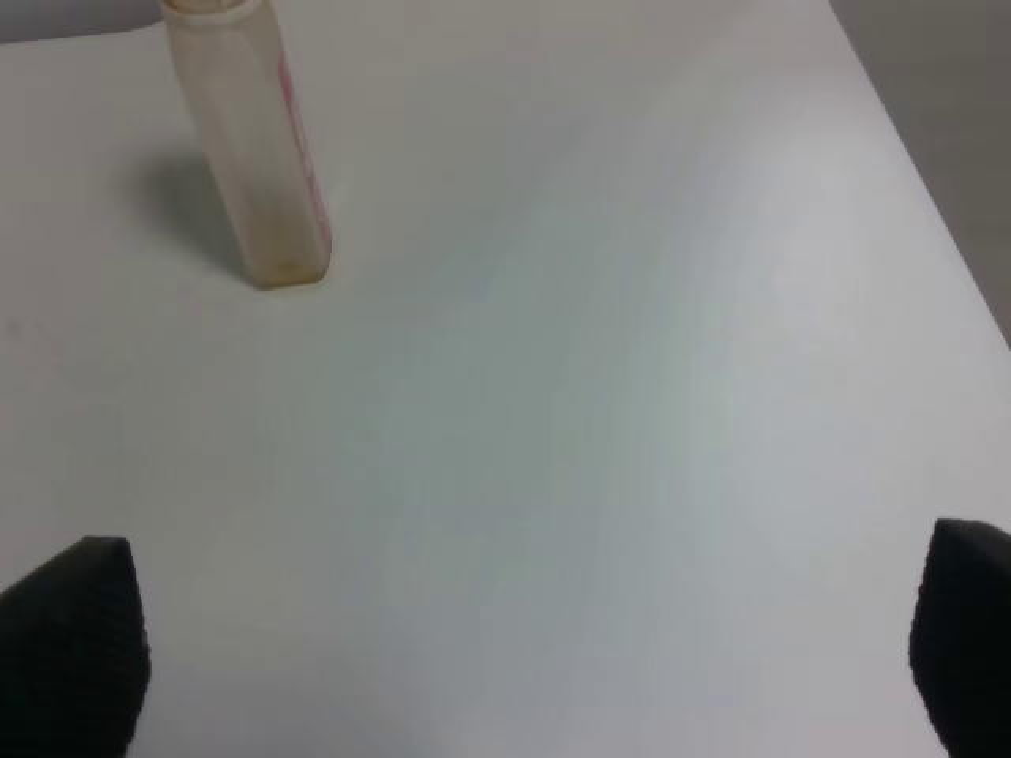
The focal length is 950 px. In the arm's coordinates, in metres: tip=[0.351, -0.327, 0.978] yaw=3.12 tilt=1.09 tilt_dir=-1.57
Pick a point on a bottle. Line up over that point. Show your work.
Bottle: at (255, 150)
Spot straight below the gripper: below the image
Gap right in the image ≈ -0.111 m
Gap up in the image ≈ 0.275 m
Image right, in the arm's axes = (cos(yaw), sin(yaw)) = (cos(3.12), sin(3.12)) = (-1.000, 0.022)
Image up, in the arm's axes = (-sin(yaw), cos(yaw)) = (-0.022, -1.000)
Move = gap right × image right + gap up × image up = -0.111 × (-1.000, 0.022) + 0.275 × (-0.022, -1.000) = (0.105, -0.277) m
Goal = tip + move = (0.351, -0.327) + (0.105, -0.277) = (0.456, -0.604) m
Distance to move = √(0.105² + (-0.277)²) = 0.296 m
Lined up before the move (within 0.02 m)? 0.296 ≥ 0.02, so no
